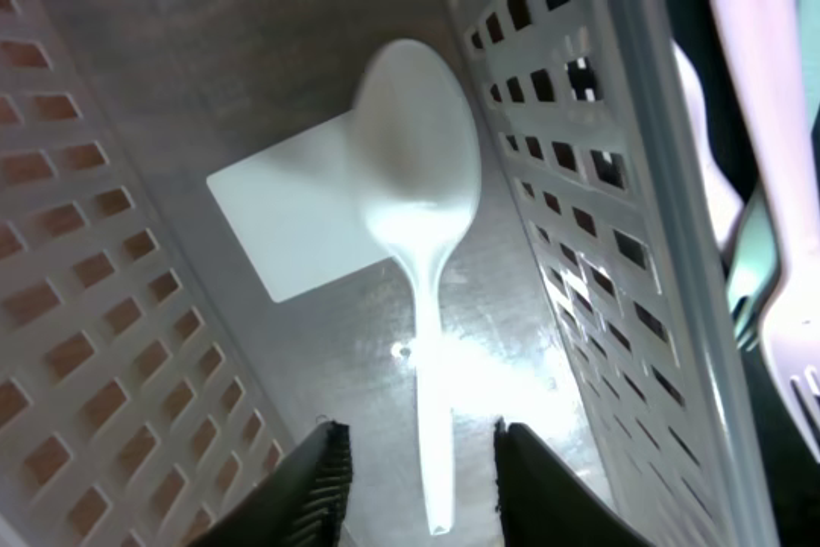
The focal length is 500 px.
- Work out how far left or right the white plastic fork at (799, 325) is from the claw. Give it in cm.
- right 12.1 cm
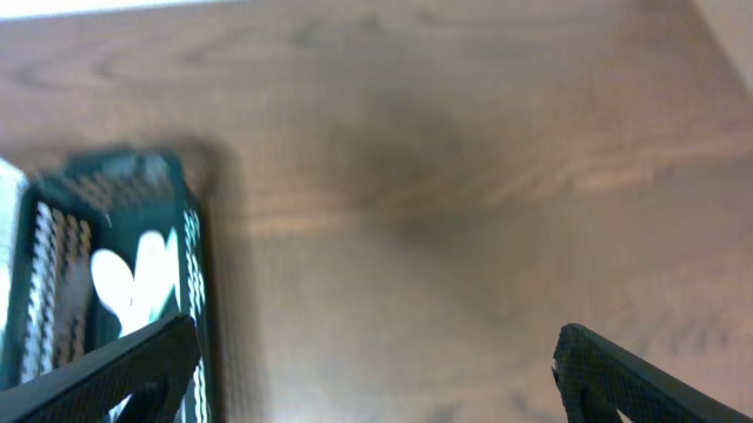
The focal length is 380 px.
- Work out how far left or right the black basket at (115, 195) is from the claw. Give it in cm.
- left 24.6 cm
